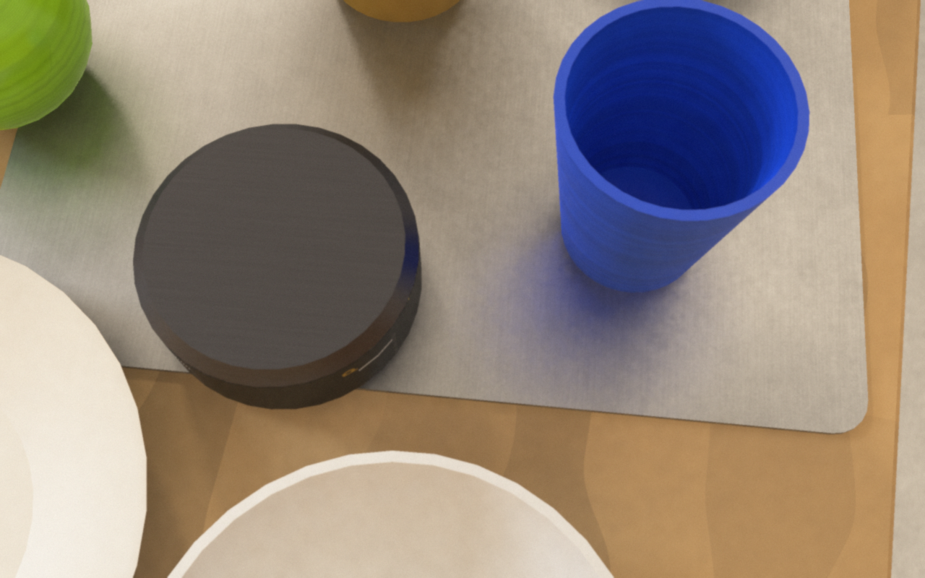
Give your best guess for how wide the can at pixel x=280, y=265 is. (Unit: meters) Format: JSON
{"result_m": 0.084}

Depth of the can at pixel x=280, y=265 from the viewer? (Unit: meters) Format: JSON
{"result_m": 0.294}

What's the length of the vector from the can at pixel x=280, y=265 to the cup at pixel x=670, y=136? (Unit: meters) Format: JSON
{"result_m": 0.130}

